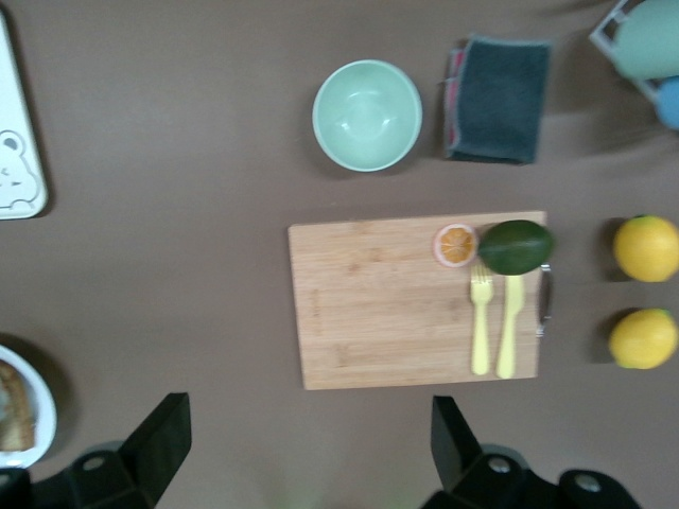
From the look of it, the point at <118, 300> is 577 mm from the camera.
The estimated depth of the point at <512, 294> from the camera is 543 mm.
Along the camera's viewing axis, the point at <457, 160> is 522 mm out.
